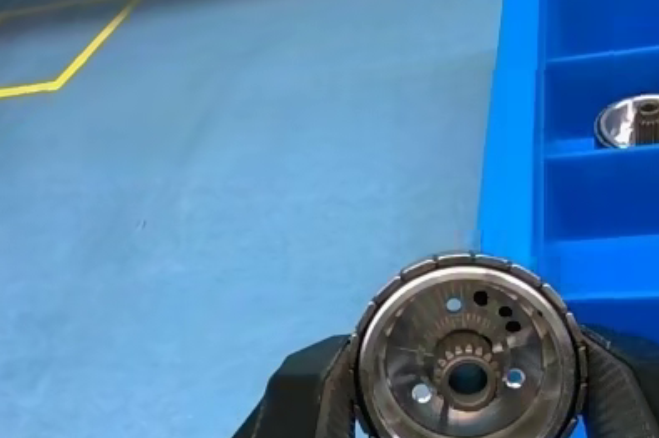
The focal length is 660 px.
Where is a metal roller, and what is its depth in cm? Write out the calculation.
Pixel: (469, 343)
Endpoints: (356, 370), (584, 370)
Apparent size = 584 - 356 = 228 px
Physical size ≈ 3.6 cm
Distance = focal length × physical size / apparent size = 660 × 3.6 / 228 = 10.4 cm
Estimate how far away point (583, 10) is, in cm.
26.6
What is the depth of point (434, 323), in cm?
10.7
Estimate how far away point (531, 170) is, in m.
0.171
